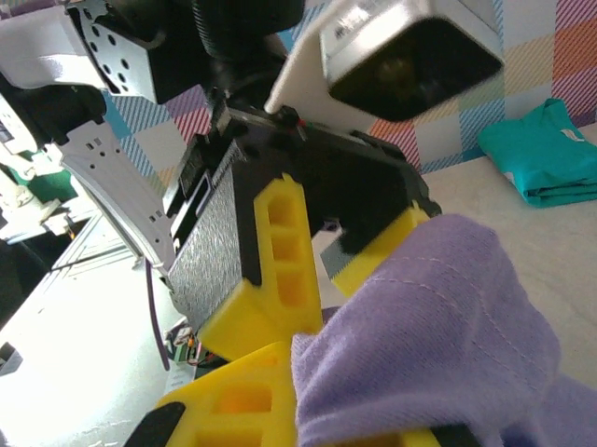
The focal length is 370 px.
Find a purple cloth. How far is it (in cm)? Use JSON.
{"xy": [440, 344], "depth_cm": 6.2}
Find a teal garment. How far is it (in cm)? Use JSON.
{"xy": [539, 151], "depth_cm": 57.0}
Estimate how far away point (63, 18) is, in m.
0.24
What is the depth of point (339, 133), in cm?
16.0
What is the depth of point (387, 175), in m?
0.17
